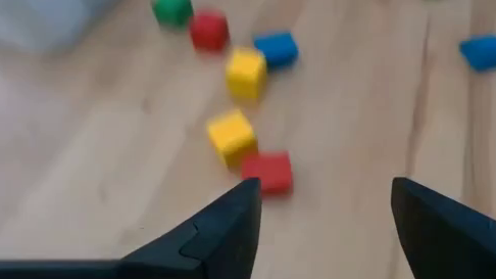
Q: in the photo, does the blue cube seen at x=276, y=44 have to go down or up to get to the green cube seen at x=171, y=2?
A: up
Q: Does the green cube seen at x=171, y=2 need moving right or left to be centred horizontally in the frame?
A: right
Q: In the picture, would the blue cube seen at x=276, y=44 be moved right or left to get to the green cube seen at x=171, y=2?
A: left
